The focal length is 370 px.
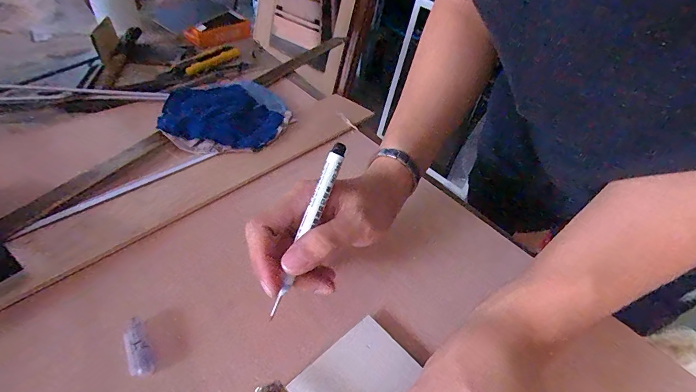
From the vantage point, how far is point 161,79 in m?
0.526

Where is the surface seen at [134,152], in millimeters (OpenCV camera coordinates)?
(-237, -48, 405)

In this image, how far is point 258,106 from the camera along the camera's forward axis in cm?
49.2

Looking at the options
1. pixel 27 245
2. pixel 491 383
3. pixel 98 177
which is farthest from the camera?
pixel 98 177

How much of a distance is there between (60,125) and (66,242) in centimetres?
21.6

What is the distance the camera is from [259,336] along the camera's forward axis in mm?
281

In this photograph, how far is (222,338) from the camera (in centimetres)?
27.9

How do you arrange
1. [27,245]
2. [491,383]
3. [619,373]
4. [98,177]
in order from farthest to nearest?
[98,177] > [27,245] > [619,373] > [491,383]

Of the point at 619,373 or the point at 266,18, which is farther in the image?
the point at 266,18

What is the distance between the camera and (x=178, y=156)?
41.1 centimetres

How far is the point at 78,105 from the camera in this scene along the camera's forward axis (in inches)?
18.67

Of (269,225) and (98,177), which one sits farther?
(98,177)

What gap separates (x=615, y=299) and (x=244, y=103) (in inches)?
17.74

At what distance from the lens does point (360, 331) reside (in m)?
0.280

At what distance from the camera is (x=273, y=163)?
0.419 meters

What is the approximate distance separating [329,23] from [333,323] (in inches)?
76.28

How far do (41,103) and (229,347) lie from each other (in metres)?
0.427

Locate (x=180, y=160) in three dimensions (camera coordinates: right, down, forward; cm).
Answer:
(-18.7, -3.9, 40.7)

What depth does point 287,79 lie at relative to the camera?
1.884 ft

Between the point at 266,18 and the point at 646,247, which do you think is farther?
the point at 266,18

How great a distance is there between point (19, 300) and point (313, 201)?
0.243 m

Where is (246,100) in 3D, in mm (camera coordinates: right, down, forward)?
(-142, -133, 507)

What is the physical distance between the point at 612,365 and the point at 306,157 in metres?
0.346
